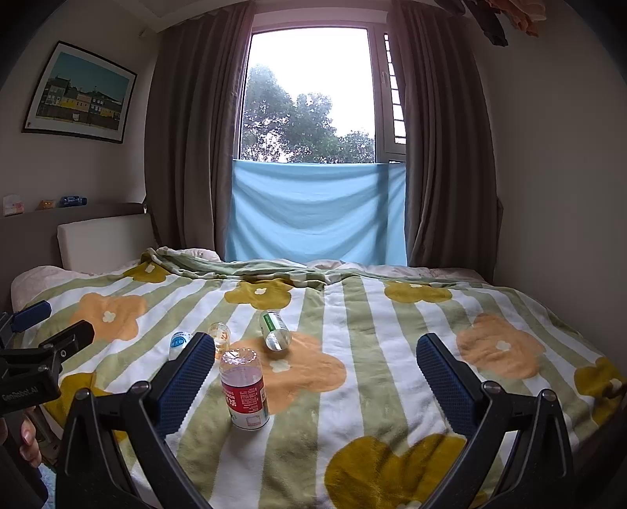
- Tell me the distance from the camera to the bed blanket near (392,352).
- 51.7 centimeters
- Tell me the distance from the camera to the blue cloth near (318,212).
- 137.5 centimeters
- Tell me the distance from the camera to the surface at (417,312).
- 65.7 centimeters
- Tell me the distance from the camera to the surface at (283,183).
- 134.8 centimeters
